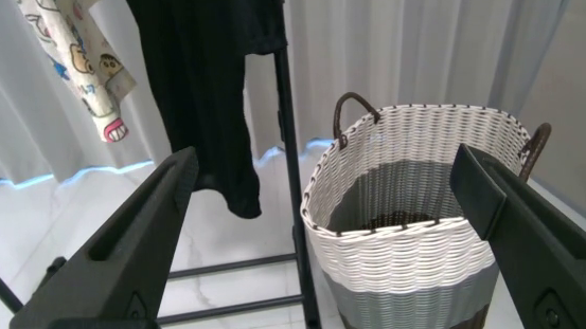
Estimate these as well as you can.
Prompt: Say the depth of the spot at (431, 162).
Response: ~0.839 meters

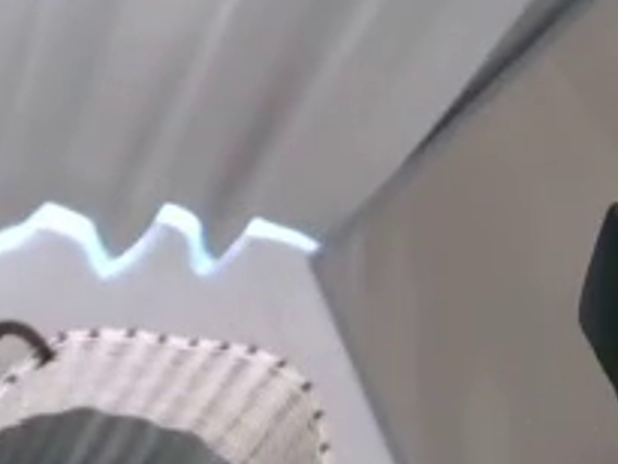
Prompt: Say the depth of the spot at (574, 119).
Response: ~1.344 meters

